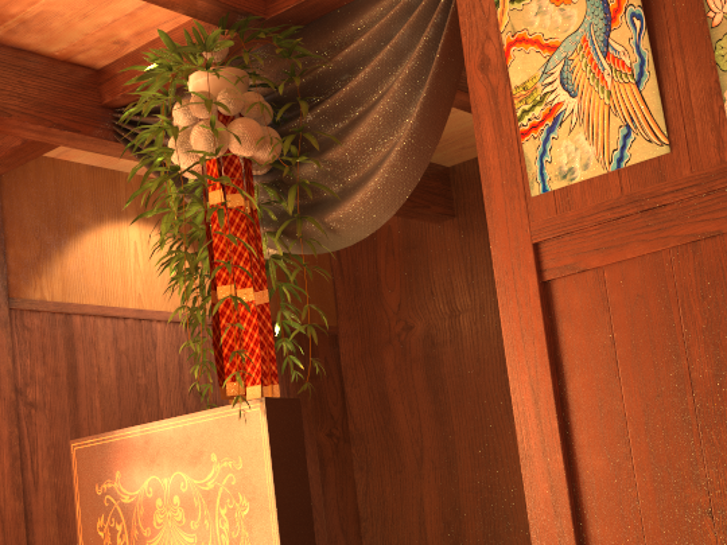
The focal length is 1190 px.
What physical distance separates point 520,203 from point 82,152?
8.28 feet

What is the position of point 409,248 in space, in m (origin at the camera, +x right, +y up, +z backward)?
(0.23, 0.12, -5.81)

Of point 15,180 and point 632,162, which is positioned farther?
point 15,180

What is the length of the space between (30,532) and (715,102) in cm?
303

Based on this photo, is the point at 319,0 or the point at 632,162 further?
the point at 319,0

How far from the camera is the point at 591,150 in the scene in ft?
9.37

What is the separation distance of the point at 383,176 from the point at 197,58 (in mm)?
686

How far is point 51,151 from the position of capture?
4.90 meters

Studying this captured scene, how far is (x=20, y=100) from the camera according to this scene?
3.90 metres

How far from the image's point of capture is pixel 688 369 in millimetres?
2666

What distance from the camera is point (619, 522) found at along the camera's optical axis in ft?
8.99

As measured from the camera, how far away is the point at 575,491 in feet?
9.26

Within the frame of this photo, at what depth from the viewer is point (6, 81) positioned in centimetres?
388

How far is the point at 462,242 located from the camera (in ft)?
18.4

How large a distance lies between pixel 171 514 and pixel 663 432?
1447mm

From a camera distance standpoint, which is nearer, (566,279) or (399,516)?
(566,279)

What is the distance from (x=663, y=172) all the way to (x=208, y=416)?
4.67 ft

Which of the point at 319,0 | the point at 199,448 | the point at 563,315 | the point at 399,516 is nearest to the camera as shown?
the point at 563,315

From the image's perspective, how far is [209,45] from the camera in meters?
3.47

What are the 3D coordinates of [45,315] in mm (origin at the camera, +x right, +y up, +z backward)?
(-1255, -173, -4752)

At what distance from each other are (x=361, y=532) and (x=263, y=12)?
3.02 meters

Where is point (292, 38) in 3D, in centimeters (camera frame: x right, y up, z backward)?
(-22, 72, -374)

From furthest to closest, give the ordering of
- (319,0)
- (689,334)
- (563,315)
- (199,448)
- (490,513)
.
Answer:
(490,513)
(319,0)
(199,448)
(563,315)
(689,334)
